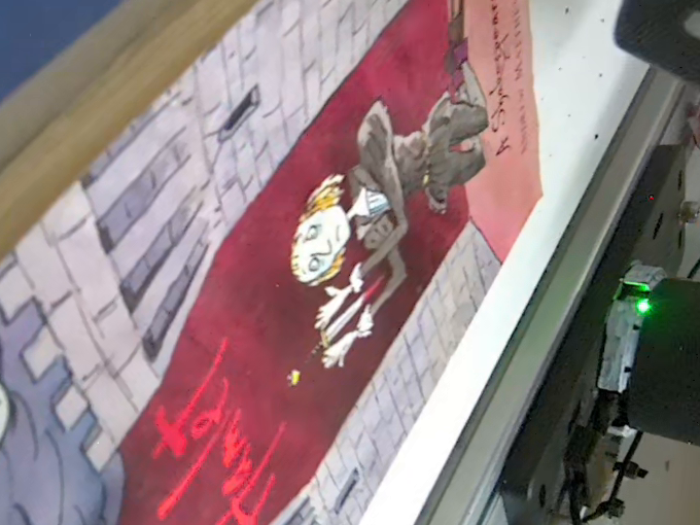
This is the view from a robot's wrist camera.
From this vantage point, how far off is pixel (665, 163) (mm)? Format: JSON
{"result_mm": 382}
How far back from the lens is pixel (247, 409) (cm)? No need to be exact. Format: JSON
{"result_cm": 13}
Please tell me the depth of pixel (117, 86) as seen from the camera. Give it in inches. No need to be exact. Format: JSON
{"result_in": 4}
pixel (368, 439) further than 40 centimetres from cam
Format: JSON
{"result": false}
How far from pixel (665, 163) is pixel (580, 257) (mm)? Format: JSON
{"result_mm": 84}
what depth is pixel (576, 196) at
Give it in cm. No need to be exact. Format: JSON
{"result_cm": 32}
